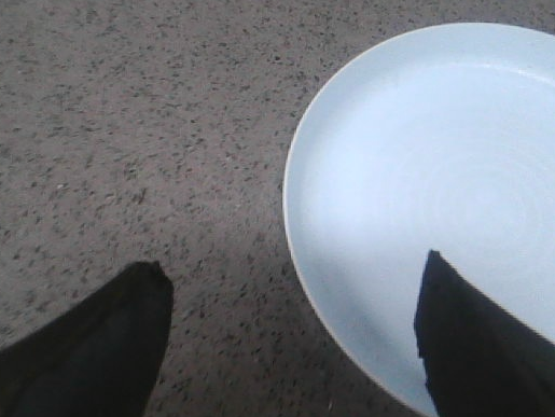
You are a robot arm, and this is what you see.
depth to the spot at pixel <293, 16>:
287 mm
the spot at pixel <193, 61> z-depth:
276 mm
distance from camera to the spot at pixel <243, 167>:
249 mm
true distance the spot at pixel <293, 16> to the spot at pixel <193, 61>:
61 mm
true distance the spot at pixel <16, 176> to the spot at pixel <243, 167>:
104 mm
the spot at pixel <18, 77> camera depth:
274 mm
camera range to the spot at pixel <8, 154>:
255 mm
Distance (the spot at pixel <18, 77>, the spot at pixel <8, 154>):
46 mm
